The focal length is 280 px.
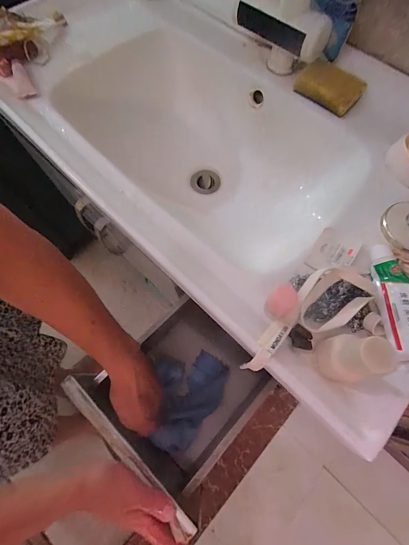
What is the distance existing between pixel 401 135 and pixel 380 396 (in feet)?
1.174

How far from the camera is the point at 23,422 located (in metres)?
0.628

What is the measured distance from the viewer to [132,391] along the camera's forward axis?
37.6 cm

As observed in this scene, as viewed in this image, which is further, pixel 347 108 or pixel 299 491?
pixel 299 491

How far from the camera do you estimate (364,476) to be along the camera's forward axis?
86.3 centimetres

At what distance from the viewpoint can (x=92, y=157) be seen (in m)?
0.375

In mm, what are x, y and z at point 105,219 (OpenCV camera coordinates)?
(-195, -109, 567)

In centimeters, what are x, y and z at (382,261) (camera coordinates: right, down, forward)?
(20.6, -1.4, 31.2)

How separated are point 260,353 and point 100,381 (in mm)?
277

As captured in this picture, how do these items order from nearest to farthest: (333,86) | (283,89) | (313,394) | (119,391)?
(313,394), (119,391), (333,86), (283,89)

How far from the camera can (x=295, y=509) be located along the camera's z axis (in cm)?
86.9

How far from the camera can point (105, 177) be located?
14.28 inches

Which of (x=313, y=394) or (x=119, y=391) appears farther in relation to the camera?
(x=119, y=391)

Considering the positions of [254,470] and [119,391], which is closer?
[119,391]

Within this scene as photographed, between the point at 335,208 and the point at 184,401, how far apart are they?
0.387 m

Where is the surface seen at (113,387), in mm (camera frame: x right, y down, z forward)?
(-112, 143, 367)

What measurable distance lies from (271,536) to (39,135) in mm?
1137

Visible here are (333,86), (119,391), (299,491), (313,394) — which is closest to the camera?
(313,394)

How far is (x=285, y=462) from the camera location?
923 millimetres

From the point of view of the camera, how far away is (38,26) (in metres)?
0.429

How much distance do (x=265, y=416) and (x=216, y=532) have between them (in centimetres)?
33.3

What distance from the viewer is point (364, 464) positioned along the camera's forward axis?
88.1 cm
